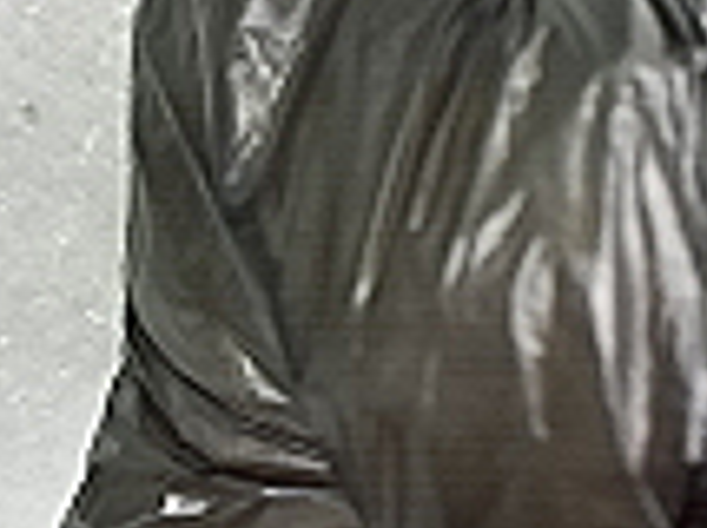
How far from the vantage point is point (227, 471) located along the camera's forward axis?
0.149 m

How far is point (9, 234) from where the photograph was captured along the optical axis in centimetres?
55.1

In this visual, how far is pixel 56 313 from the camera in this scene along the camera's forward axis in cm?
56.1

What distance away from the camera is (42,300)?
55.8cm

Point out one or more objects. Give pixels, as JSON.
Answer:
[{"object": "black plastic trash bag", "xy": [479, 287]}]

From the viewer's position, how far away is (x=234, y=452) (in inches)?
5.83

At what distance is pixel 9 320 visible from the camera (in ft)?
1.812
